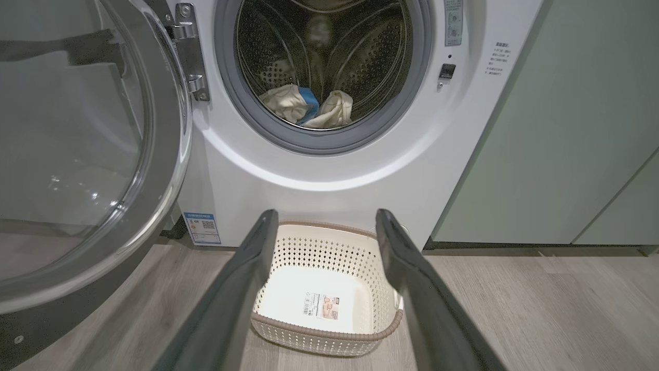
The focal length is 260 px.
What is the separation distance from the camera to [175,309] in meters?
0.55

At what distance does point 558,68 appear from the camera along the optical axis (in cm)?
37.5

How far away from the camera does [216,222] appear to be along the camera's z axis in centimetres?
57.9

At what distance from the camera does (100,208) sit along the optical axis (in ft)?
0.94

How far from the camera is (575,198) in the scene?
1.847 feet

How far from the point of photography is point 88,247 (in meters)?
0.24

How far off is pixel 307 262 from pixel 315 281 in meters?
0.05

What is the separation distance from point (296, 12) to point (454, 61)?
268 millimetres

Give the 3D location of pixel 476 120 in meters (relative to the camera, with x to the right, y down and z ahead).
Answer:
(0.253, -0.111, 0.429)

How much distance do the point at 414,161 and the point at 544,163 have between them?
0.27 m

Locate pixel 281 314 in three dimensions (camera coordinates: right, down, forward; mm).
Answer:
(-101, 273, 536)

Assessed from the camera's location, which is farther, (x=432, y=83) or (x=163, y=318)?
(x=163, y=318)

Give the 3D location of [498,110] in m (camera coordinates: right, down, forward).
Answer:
(0.286, -0.127, 0.420)

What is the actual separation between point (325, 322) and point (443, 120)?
18.07 inches

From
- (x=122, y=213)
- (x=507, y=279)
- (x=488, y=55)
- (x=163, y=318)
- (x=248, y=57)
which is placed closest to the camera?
(x=122, y=213)

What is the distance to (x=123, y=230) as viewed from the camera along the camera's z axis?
0.26 m

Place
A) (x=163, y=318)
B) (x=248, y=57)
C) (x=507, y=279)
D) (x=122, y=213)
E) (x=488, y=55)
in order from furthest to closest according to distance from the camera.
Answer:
(x=507, y=279) → (x=163, y=318) → (x=248, y=57) → (x=488, y=55) → (x=122, y=213)

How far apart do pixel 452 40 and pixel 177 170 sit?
16.20 inches

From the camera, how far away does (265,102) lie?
0.49m

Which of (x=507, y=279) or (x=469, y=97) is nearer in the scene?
(x=469, y=97)

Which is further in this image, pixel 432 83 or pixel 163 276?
pixel 163 276

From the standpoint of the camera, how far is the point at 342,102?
19.82 inches

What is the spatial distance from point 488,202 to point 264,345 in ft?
1.82
